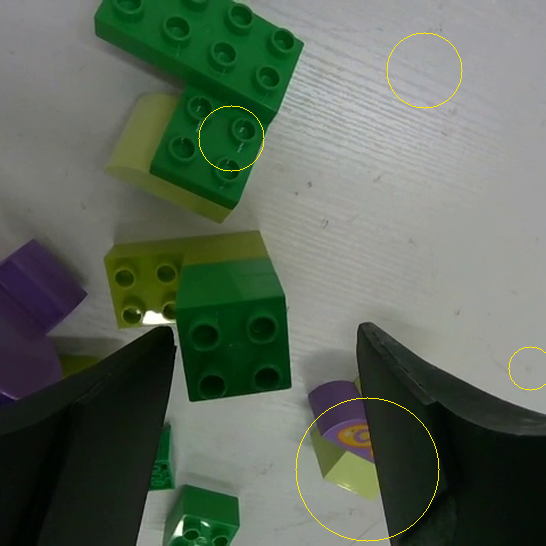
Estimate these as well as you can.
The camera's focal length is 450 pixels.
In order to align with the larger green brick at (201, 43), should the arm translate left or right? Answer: Left, judging by the image.
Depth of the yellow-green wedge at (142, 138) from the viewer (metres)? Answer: It's 0.157 meters away.
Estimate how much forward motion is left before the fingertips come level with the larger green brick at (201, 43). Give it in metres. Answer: 0.071 meters forward.
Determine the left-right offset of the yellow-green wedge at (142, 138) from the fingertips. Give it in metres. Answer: 0.043 meters left, more or less.
